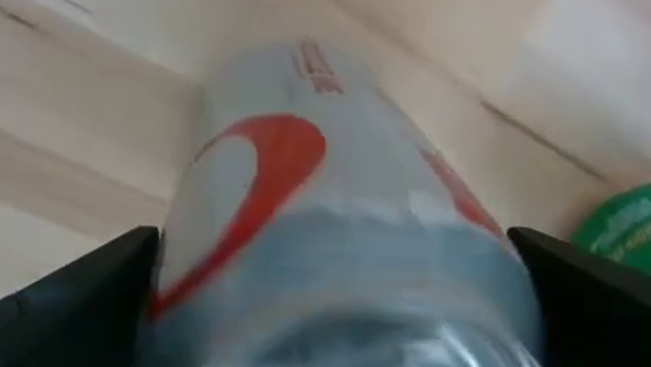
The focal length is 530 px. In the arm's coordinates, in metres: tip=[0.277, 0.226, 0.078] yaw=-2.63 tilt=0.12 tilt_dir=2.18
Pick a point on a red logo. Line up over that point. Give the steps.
Red logo: at (286, 137)
Spot straight below the gripper: (346, 253)
Offset right in the image ≈ -0.012 m
Offset up in the image ≈ 0.030 m
Image right, in the arm's axes = (cos(yaw), sin(yaw)) = (cos(-2.63), sin(-2.63)) = (-0.872, -0.490)
Image up, in the arm's axes = (-sin(yaw), cos(yaw)) = (0.490, -0.872)
Move = offset right × image right + offset up × image up = -0.012 × (-0.872, -0.490) + 0.030 × (0.490, -0.872) = (0.025, -0.020) m
Target = tip + move = (0.277, 0.226) + (0.025, -0.020) = (0.302, 0.206) m
Distance to move = √(0.025² + (-0.020)²) = 0.032 m
Already lined up (within 0.02 m)? 0.032 ≥ 0.02, so no
